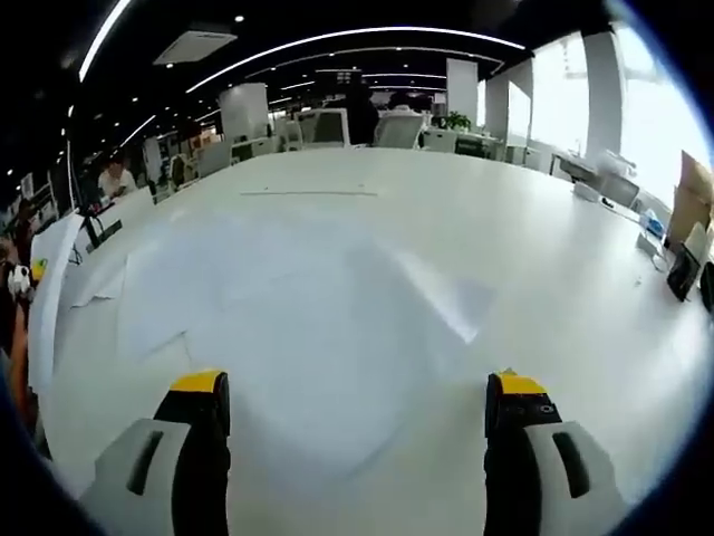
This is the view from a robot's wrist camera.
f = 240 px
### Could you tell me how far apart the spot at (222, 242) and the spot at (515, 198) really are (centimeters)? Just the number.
50.2

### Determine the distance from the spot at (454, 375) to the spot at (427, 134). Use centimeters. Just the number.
301.3

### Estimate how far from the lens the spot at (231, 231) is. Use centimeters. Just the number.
28.6

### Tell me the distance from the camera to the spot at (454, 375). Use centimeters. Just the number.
11.7

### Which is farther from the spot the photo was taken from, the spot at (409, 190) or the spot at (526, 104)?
spot at (526, 104)

